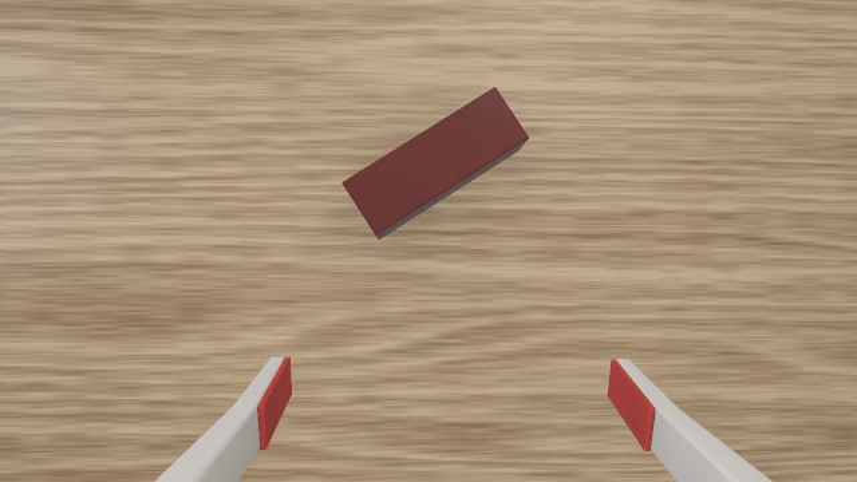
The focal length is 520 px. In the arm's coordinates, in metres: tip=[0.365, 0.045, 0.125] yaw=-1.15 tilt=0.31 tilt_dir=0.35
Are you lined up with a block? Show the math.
Block: pixel (435, 162)
Going straight down, the gripper lands at: (427, 324)
Offset right in the image ≈ 0.003 m
Offset up in the image ≈ 0.100 m
Image right, in the arm's axes = (cos(yaw), sin(yaw)) = (cos(-1.15), sin(-1.15)) = (0.408, -0.913)
Image up, in the arm's axes = (-sin(yaw), cos(yaw)) = (0.913, 0.408)
Move = offset right × image right + offset up × image up = 0.003 × (0.408, -0.913) + 0.100 × (0.913, 0.408) = (0.093, 0.038) m
Target = tip + move = (0.365, 0.045) + (0.093, 0.038) = (0.458, 0.083) m
Distance to move = √(0.093² + 0.038²) = 0.100 m
Lined up (within 0.02 m)? 0.100 ≥ 0.02, so no
